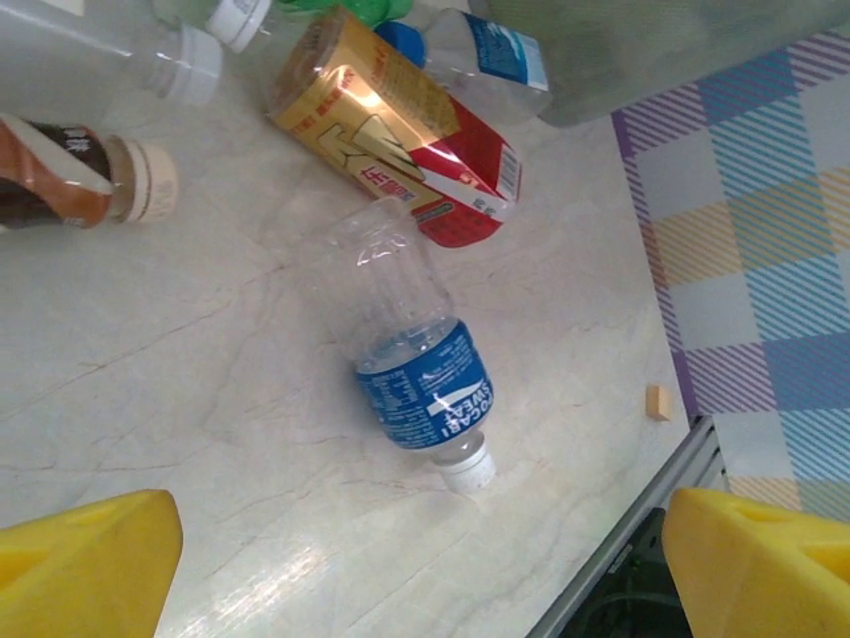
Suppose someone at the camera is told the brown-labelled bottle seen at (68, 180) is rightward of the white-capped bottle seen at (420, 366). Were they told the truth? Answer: No.
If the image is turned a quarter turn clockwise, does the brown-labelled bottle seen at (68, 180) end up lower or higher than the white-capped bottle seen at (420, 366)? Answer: Higher.
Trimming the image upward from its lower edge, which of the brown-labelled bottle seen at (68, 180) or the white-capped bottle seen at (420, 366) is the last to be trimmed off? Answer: The brown-labelled bottle.
